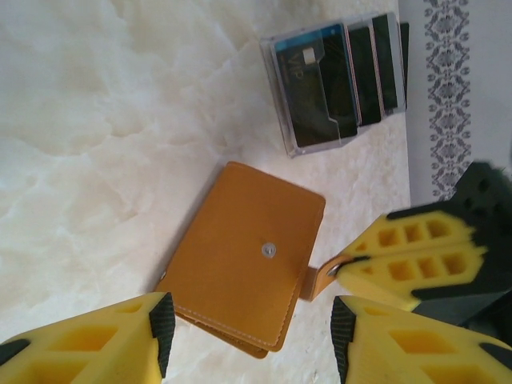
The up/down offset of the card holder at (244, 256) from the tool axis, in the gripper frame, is 2 inches down.
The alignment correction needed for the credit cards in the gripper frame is 3 inches right and 2 inches up.
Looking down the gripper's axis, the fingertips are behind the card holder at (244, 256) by 3 inches.
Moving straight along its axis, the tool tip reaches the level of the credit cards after 8 inches.
